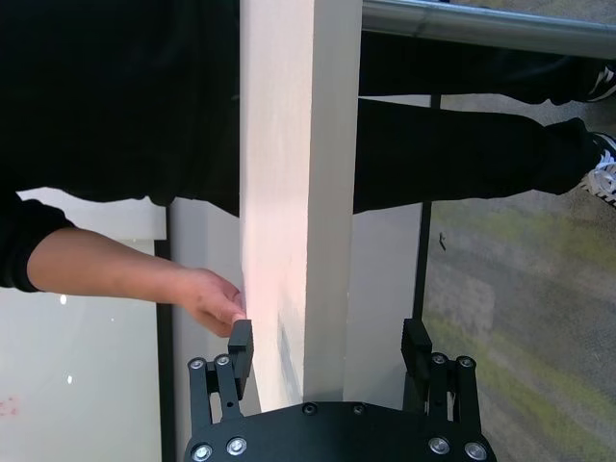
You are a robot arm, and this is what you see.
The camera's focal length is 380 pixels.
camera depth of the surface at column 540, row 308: 97.4cm.
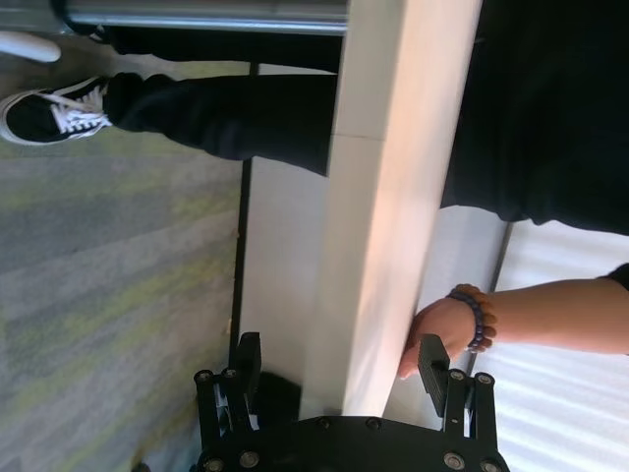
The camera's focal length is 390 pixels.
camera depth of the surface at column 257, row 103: 67.7cm.
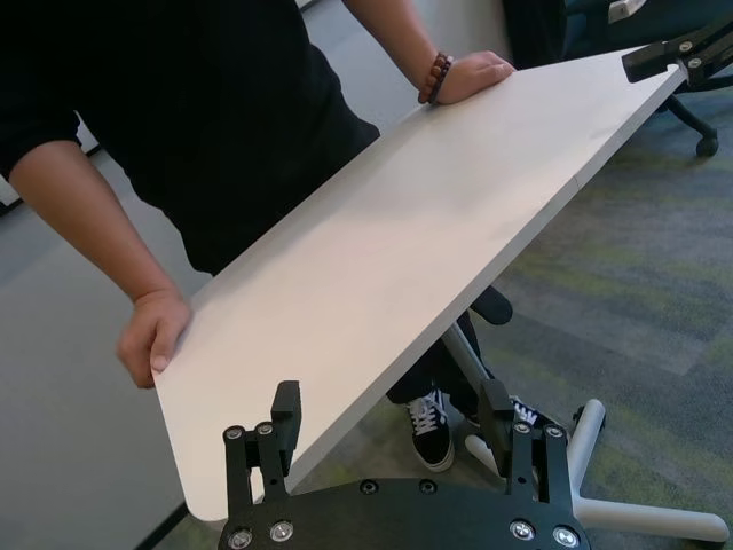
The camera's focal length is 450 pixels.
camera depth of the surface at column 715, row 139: 141.8cm.
